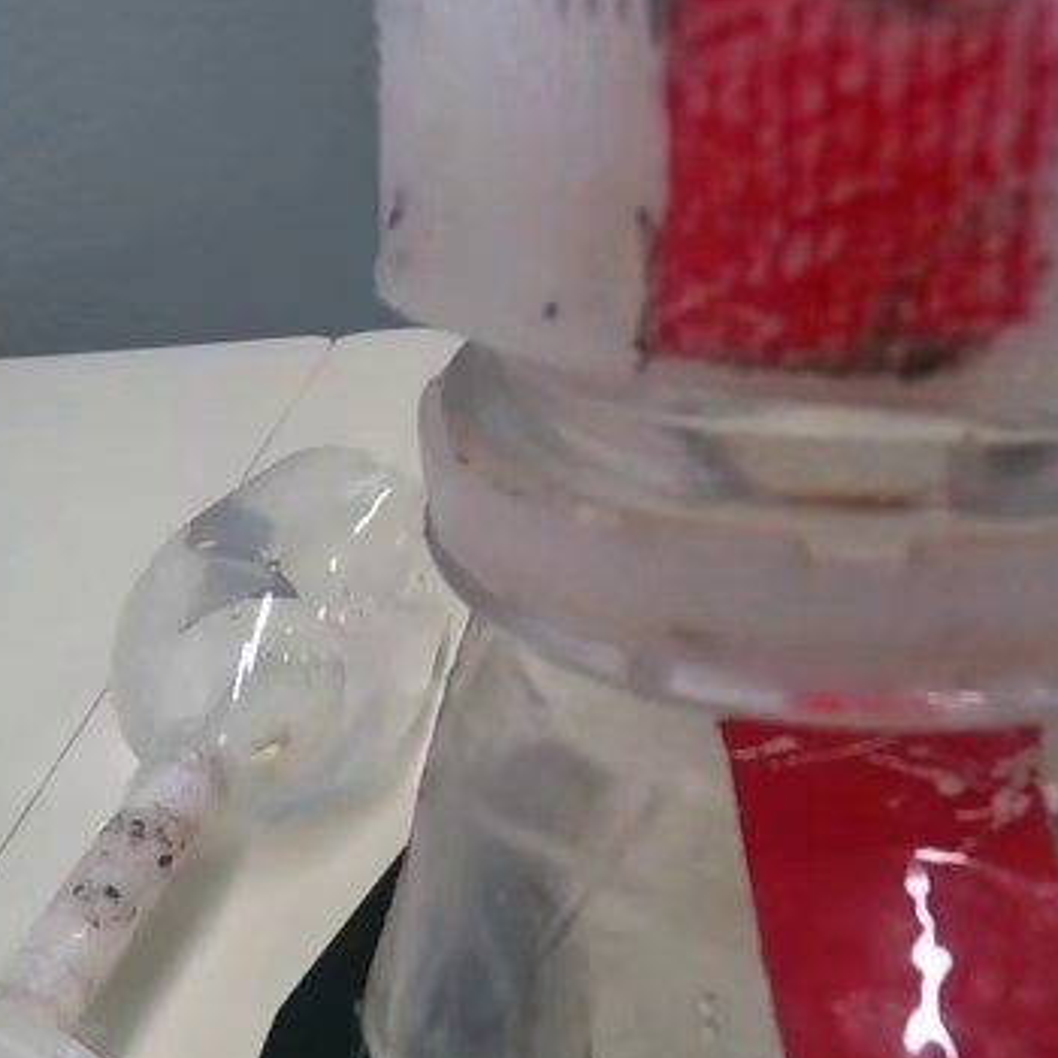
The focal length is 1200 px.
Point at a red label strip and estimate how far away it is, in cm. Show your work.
Pixel: (872, 68)
Edges: (670, 124), (1053, 150)
Span in the image = sqrt((1053 - 670)^2 + (150 - 124)^2) = 384 px
Real span: about 2.3 cm
Distance from the camera = focal length * real span / span in the image = 1200 * 2.3 / 384 = 7.2 cm
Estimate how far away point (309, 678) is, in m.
0.315
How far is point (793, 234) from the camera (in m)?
0.073
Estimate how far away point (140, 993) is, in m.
0.251
